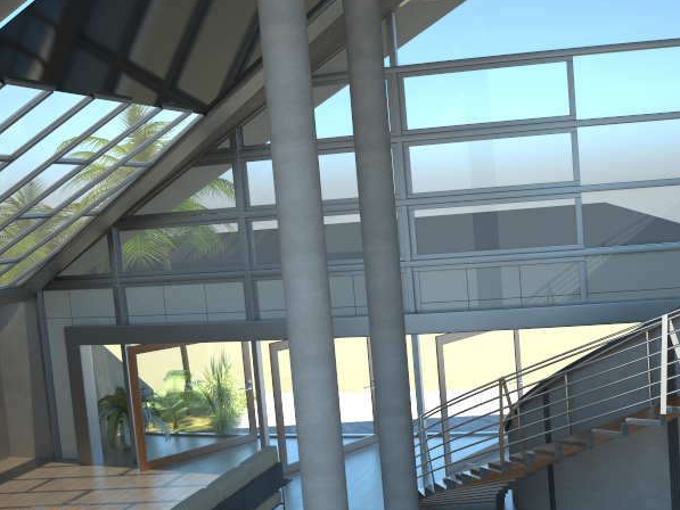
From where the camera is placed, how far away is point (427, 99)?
14281mm

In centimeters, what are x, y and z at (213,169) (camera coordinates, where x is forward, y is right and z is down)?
(1557, -189, -129)

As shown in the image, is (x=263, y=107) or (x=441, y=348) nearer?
(x=441, y=348)

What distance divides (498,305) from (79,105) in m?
6.24

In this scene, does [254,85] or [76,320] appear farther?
[76,320]

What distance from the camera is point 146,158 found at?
46.8ft

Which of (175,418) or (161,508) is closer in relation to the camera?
(161,508)

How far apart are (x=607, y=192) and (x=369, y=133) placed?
4743 mm

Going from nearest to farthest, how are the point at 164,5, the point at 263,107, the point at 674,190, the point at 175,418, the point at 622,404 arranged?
1. the point at 622,404
2. the point at 164,5
3. the point at 674,190
4. the point at 263,107
5. the point at 175,418

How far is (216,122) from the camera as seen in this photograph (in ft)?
46.7

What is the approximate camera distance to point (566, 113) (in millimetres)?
13784

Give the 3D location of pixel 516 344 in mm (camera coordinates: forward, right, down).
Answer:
(15602, 2760, 1397)

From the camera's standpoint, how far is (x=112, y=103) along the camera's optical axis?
38.6 feet

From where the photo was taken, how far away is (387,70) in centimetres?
1438

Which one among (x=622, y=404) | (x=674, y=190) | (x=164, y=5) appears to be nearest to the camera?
(x=622, y=404)

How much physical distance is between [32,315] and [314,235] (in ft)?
34.4

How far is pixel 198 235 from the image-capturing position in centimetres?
1576

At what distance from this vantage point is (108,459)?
56.0 feet

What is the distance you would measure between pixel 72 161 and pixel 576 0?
6.93 metres

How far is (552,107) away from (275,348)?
5.25 meters

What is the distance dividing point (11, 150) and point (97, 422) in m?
6.67

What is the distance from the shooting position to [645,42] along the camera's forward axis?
13456 mm

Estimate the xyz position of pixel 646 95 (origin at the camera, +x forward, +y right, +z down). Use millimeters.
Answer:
(13544, 4162, -2182)
